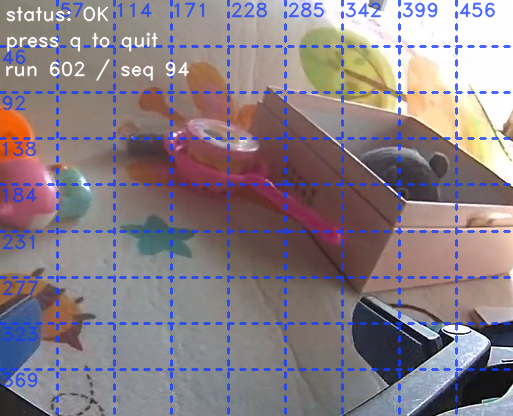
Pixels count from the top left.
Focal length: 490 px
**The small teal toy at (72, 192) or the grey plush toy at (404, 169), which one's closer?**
the small teal toy

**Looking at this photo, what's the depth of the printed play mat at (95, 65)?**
40.9 cm

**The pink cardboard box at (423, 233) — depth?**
30.7 cm

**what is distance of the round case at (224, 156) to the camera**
34.1 cm

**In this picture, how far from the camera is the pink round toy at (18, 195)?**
24.1 cm

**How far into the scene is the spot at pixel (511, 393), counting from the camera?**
7.2 cm

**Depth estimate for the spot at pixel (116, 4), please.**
43.2 cm

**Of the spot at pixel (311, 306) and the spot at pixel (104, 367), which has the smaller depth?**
the spot at pixel (104, 367)

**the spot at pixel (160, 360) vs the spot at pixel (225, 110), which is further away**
the spot at pixel (225, 110)

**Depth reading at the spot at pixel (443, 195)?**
48.1 cm

